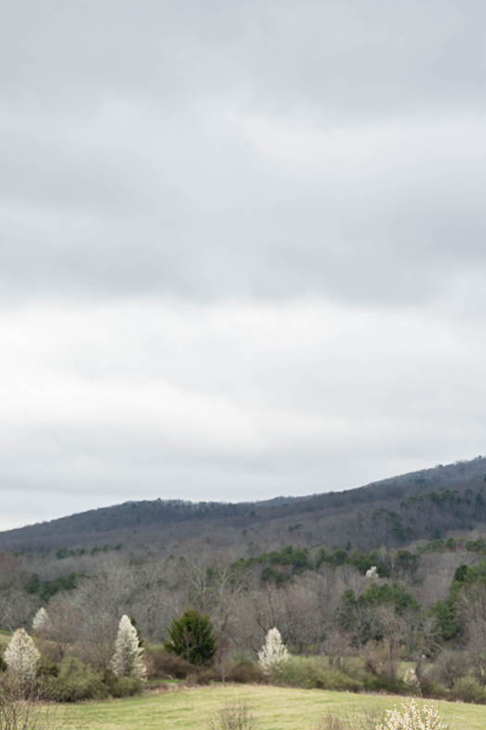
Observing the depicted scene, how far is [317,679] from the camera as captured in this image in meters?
73.3

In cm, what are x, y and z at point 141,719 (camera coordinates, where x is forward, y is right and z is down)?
(5761, -659, 2329)

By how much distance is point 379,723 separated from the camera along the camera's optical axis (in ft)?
120

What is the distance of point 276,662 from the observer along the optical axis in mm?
78084

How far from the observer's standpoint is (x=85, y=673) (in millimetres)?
66863

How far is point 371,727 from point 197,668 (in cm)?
4125

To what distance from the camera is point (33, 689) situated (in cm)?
2758

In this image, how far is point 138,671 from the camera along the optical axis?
229 ft

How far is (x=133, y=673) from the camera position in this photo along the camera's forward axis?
229 ft

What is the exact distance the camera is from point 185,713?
2306 inches

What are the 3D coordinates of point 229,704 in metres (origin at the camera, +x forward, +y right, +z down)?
(58.19, -0.89, 22.51)

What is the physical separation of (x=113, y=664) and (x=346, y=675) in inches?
788

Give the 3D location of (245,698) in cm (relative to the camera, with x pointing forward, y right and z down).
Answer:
(6053, 16, 2302)

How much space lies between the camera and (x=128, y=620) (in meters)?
72.7
